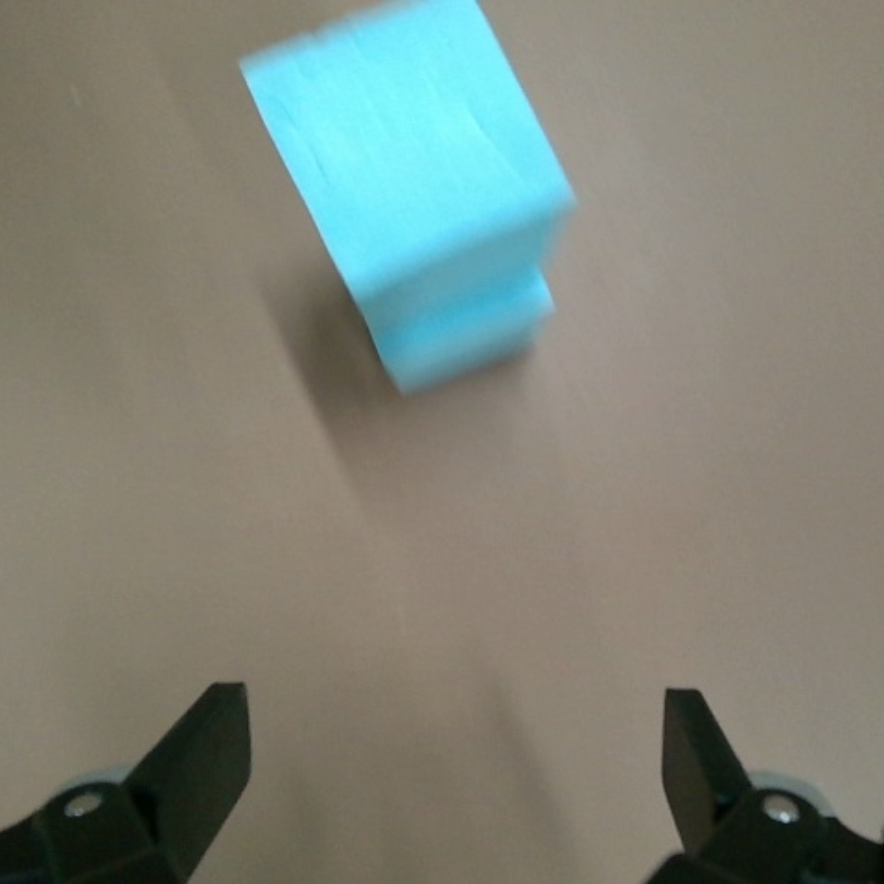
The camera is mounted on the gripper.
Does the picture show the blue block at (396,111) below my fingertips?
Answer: No.
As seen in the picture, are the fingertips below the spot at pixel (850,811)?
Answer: No.
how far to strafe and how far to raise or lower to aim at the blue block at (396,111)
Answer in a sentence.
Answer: Depth aside, aligning with the blue block at (396,111) needs a move of 1.6 cm left and 13.9 cm up.
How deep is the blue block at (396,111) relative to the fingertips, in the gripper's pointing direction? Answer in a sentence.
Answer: Depth-wise, along the approach, the blue block at (396,111) lies in front of the fingers by 2.5 cm.
